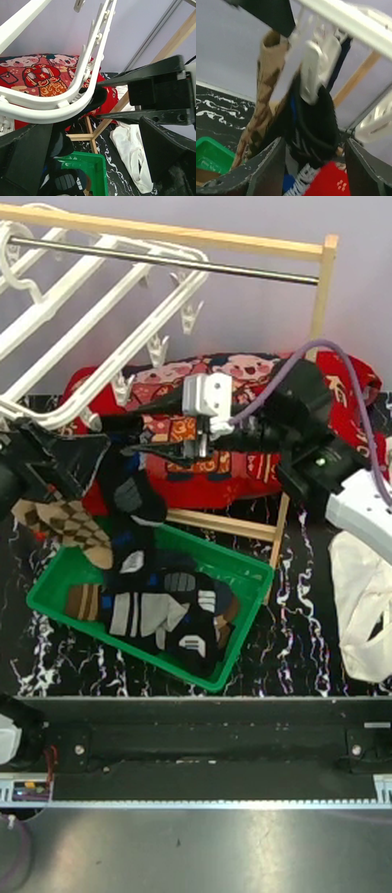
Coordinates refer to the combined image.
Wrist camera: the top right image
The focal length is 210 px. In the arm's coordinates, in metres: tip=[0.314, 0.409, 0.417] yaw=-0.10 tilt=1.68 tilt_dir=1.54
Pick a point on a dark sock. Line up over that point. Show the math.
Dark sock: at (311, 124)
Going straight down, the gripper lands at: (308, 149)
Error right in the picture: about -0.003 m
Error up in the picture: about 0.015 m
Picture right, in the arm's axes = (cos(yaw), sin(yaw)) = (cos(-0.10), sin(-0.10)) = (0.995, -0.100)
Picture up, in the arm's axes = (-sin(yaw), cos(yaw)) = (0.100, 0.995)
Move = error right * picture right + error up * picture up = -0.003 * (0.995, -0.100) + 0.015 * (0.100, 0.995) = (-0.001, 0.015) m
New position = tip + move = (0.314, 0.409) + (-0.001, 0.015) = (0.313, 0.424) m
Distance to move = sqrt((-0.001)^2 + 0.015^2) = 0.015 m
Lined up before moving (within 0.02 m)? 0.015 < 0.02, so yes
